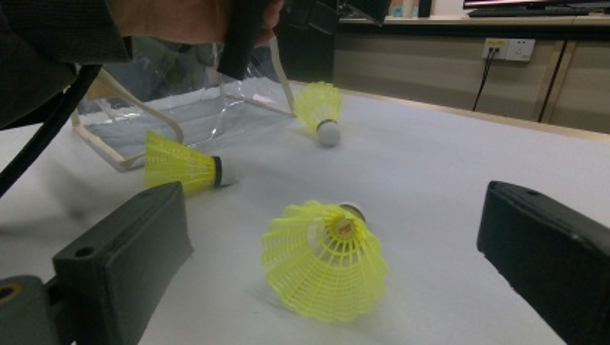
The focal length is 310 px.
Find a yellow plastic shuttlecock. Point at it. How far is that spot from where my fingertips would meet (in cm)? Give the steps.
Where the fingertips would meet: pixel (329, 190), depth: about 11.2 cm
Yellow plastic shuttlecock: pixel (324, 265), depth: about 18.8 cm
Ahead = object depth - fingertip depth = 18.8 - 11.2 = 7.6 cm
Right of the fingertips: about 0.3 cm
Down from the fingertips: about 5.0 cm
Total distance = sqrt(ahead^2 + right^2 + down^2) = sqrt(7.6^2 + 0.3^2 + 5.0^2) = 9.1 cm
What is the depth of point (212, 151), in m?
0.362
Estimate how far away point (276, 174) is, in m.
0.306
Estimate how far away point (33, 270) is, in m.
0.200
